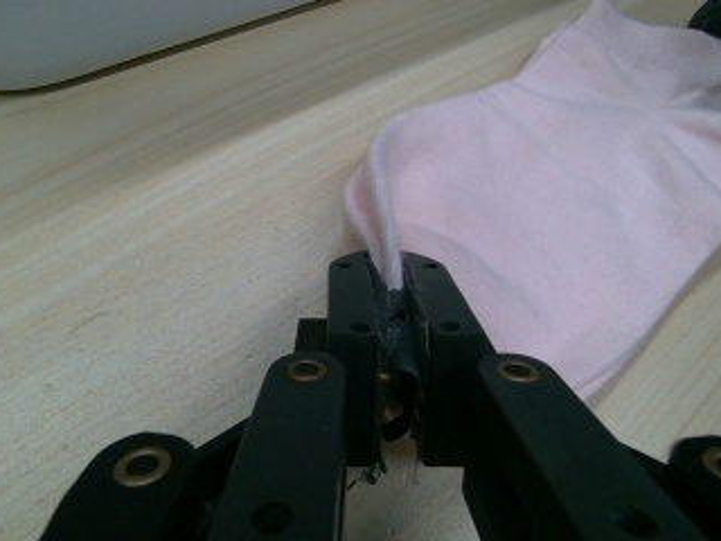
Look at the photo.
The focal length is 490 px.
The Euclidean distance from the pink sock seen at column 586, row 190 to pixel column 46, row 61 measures 15.4 centimeters.
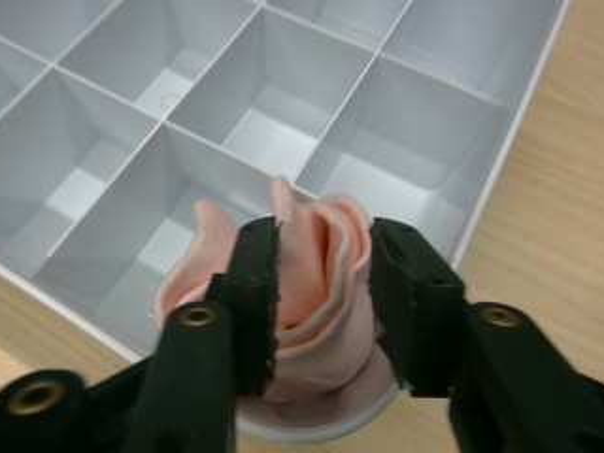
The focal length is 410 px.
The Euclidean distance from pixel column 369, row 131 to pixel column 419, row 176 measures 3.8 centimeters.
